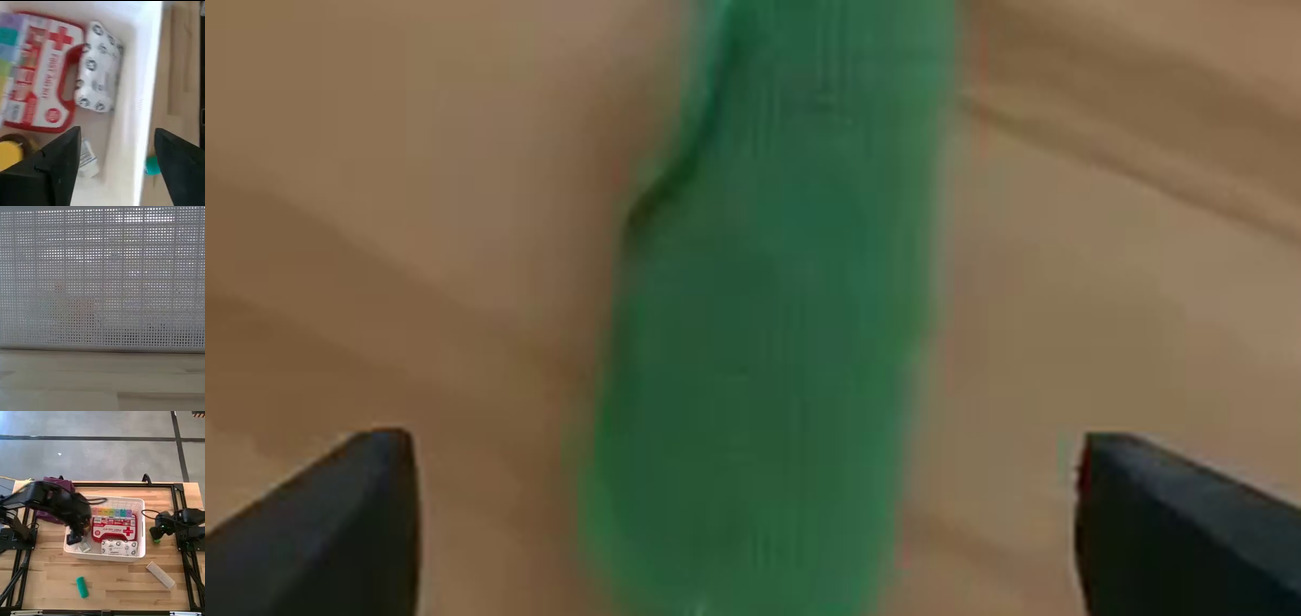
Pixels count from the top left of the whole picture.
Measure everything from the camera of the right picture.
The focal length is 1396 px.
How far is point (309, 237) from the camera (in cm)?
19.2
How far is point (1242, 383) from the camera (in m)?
0.171
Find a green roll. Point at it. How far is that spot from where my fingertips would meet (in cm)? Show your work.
Where the fingertips would meet: at (771, 485), depth ~ 10.9 cm
Green roll: at (789, 207), depth ~ 15.5 cm
Forward = object depth - fingertip depth = 15.5 - 10.9 = 4.6 cm
Right of the fingertips ~ 0.6 cm
Down from the fingertips ~ -2.3 cm
Distance = sqrt(forward**2 + right**2 + down**2) = sqrt(4.6**2 + 0.6**2 + (-2.3)**2) = 5.2 cm
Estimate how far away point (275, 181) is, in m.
0.191
